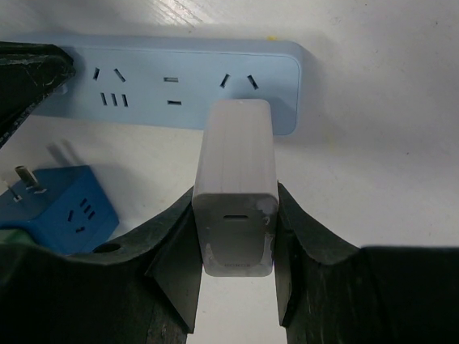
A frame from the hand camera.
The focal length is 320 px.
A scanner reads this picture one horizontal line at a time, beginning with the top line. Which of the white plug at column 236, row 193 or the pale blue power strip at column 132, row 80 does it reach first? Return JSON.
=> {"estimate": "the pale blue power strip"}
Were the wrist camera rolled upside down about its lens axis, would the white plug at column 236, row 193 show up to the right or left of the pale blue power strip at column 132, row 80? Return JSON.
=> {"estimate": "left"}
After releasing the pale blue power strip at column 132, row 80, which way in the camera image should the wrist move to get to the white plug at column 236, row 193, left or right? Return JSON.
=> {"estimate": "right"}
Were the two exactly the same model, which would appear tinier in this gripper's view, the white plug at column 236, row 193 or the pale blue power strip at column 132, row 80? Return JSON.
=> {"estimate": "the pale blue power strip"}
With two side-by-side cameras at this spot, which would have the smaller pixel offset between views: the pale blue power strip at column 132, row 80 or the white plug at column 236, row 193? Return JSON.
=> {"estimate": "the pale blue power strip"}
